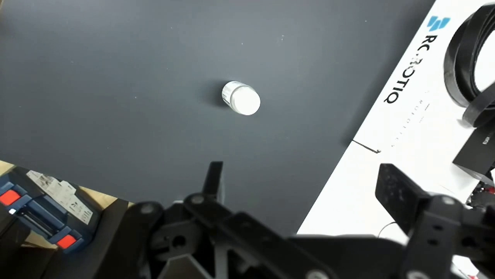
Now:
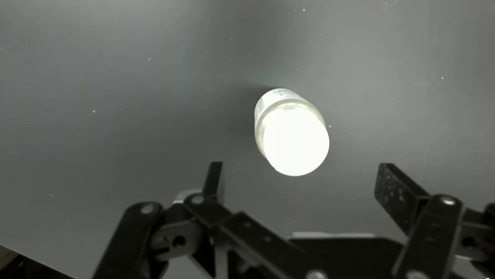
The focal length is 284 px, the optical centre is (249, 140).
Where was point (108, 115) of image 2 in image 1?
[144, 99]
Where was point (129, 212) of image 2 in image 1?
on the gripper
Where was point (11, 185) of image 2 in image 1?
[82, 144]
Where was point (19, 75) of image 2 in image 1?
[92, 79]
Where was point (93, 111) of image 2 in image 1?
[135, 97]
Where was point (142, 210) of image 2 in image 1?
on the gripper
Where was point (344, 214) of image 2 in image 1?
[268, 143]
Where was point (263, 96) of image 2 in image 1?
[226, 84]
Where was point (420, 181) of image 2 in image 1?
[301, 122]
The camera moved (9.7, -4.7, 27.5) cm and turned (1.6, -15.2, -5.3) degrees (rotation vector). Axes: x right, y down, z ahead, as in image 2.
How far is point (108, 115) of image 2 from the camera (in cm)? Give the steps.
Same point in image 1: (144, 99)
Lens distortion: small
Without the rotation = (144, 99) rotated by (-1.6, 15.2, 5.3) degrees = (227, 104)
Disparity in x = 227 - 108 = 119 px
Pixels from centre = 227 - 249 = -22 px
Depth = (focal length * move right - pixels from centre * move ahead) / disparity = (284 * 9.7 - (-22) * 27.5) / 119 = (2754.8 - (-605)) / 119 = 3359.8 / 119 = 28.2 cm
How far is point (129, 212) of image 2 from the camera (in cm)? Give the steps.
Same point in image 1: it moves with the camera, so can't triangulate
Depth by eye ≈ 10.6 cm
